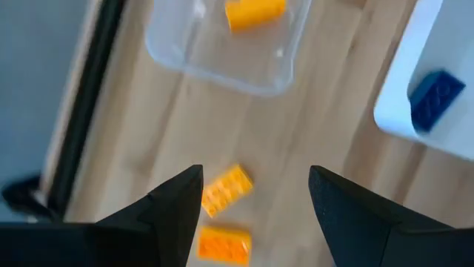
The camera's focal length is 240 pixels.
If I tell a helper to swap the yellow-orange block at (224, 244) with the blue block at (438, 90), in which direction would they carry the yellow-orange block at (224, 244) across the image, left or right?
Options: right | left
right
To place a cup beside the blue block at (438, 90) on the side away from the orange block at (247, 12), should it go left or right of the blue block at (438, 90) in the image?
Options: left | right
right
